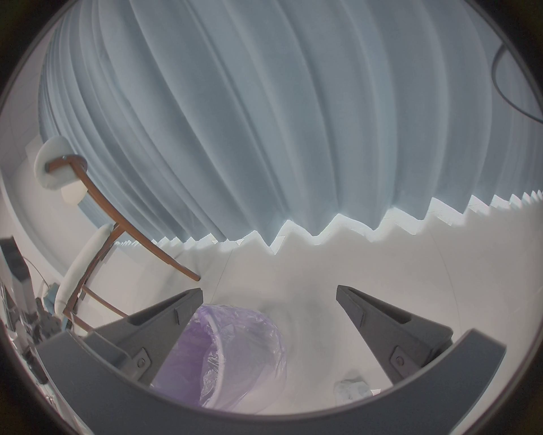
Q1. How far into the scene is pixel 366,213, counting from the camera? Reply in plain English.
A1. 0.412 metres, roughly.

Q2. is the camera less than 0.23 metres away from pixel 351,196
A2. no

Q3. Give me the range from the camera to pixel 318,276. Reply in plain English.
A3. It's 0.425 metres away.

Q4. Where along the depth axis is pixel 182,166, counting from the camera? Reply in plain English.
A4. Around 0.425 metres.

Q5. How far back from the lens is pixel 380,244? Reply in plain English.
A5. 0.407 metres, roughly.

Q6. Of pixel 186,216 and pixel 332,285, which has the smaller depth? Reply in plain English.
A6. Pixel 332,285.

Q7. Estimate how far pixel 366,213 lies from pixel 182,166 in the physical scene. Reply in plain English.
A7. 0.620 metres or so.

